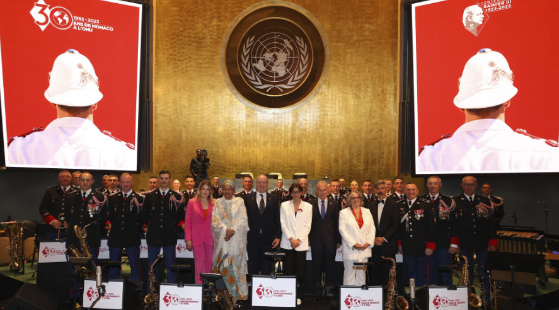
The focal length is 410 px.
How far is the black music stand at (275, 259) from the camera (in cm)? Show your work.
Edge pixels: (274, 252), (274, 278)
Actual span ≈ 28.7 cm
Span in the image = 278 − 252 = 26 px
Distance from the camera = focal length × actual span ÷ span in the image = 410 × 28.7 ÷ 26 = 452.6 cm
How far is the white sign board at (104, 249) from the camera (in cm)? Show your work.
Edge pixels: (103, 239), (103, 259)
Actual span ≈ 29.3 cm
Span in the image = 259 − 239 = 20 px
Distance from the camera = focal length × actual span ÷ span in the image = 410 × 29.3 ÷ 20 = 600.6 cm
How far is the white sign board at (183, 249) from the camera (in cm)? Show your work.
Edge pixels: (183, 239), (183, 258)
Actual span ≈ 28.0 cm
Span in the image = 258 − 239 = 19 px
Distance from the camera = focal length × actual span ÷ span in the image = 410 × 28.0 ÷ 19 = 604.2 cm
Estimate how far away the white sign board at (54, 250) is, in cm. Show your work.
Edge pixels: (39, 249), (66, 249)
Actual span ≈ 36.6 cm
Span in the image = 66 − 39 = 27 px
Distance from the camera = focal length × actual span ÷ span in the image = 410 × 36.6 ÷ 27 = 555.8 cm
